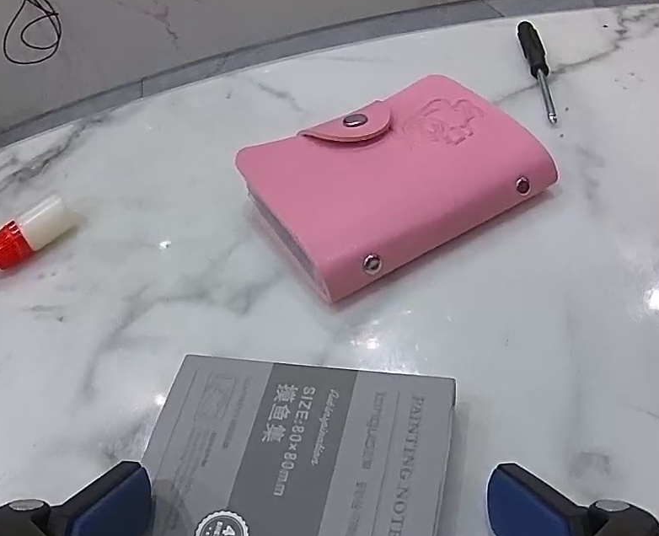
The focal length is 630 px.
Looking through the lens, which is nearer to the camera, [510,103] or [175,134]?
[510,103]

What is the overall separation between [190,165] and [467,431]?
0.602 feet

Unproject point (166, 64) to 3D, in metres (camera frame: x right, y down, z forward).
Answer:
(-0.352, -0.450, 1.298)

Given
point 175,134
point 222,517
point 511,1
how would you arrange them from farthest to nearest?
point 511,1 → point 175,134 → point 222,517

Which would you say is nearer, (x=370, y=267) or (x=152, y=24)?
(x=370, y=267)

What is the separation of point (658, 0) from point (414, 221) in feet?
4.883

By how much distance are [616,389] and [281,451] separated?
0.330 feet

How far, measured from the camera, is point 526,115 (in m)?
0.277

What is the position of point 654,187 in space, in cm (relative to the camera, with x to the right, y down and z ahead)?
(13.3, -3.5, 23.3)

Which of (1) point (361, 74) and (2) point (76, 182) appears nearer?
(2) point (76, 182)

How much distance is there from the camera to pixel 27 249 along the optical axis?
0.839 feet

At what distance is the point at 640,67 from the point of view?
301 mm

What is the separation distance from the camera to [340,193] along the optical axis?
222mm

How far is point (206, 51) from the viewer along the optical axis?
130.6 centimetres

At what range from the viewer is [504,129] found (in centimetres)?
23.5

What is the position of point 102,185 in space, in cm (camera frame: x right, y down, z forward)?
(-11.0, -4.1, 29.2)

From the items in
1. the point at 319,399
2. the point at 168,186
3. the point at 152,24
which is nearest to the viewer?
the point at 319,399

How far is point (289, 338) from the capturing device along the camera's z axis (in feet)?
0.677

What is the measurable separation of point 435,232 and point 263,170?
68 mm

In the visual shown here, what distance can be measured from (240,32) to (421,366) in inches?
49.13

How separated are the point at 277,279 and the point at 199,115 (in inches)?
5.38

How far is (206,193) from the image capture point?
10.65 inches

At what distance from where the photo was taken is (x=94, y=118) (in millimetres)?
345
